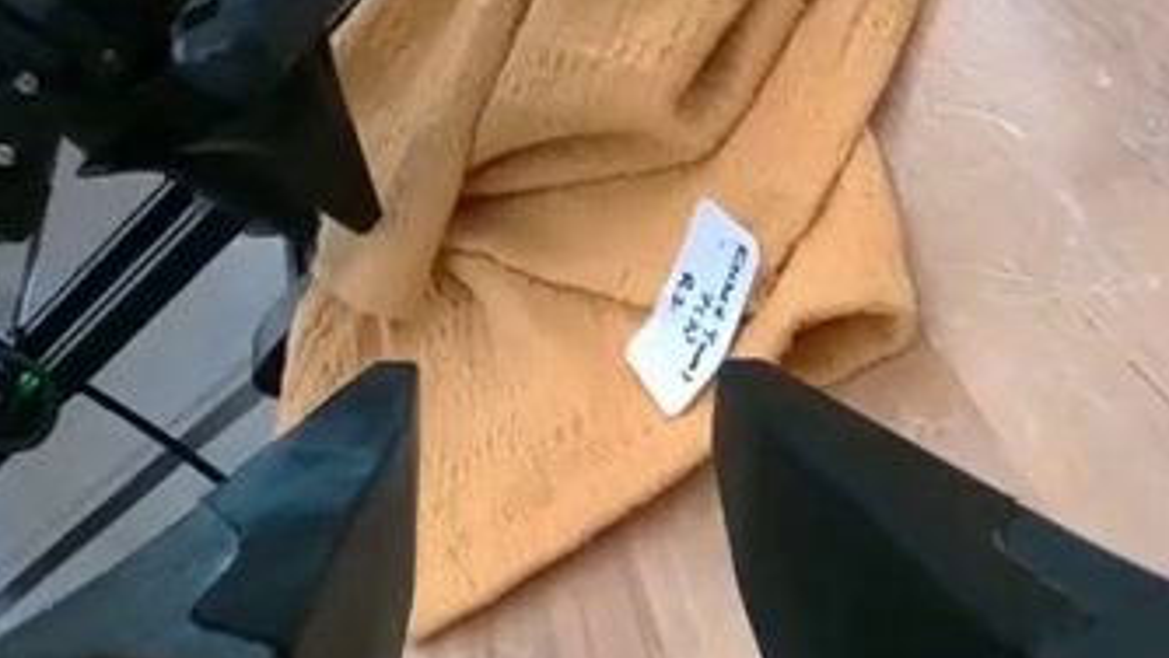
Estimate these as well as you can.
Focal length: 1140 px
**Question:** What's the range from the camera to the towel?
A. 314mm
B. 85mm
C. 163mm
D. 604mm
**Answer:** A.

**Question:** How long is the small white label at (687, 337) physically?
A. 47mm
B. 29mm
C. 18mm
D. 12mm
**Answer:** A.

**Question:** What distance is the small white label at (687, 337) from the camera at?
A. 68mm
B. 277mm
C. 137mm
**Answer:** B.

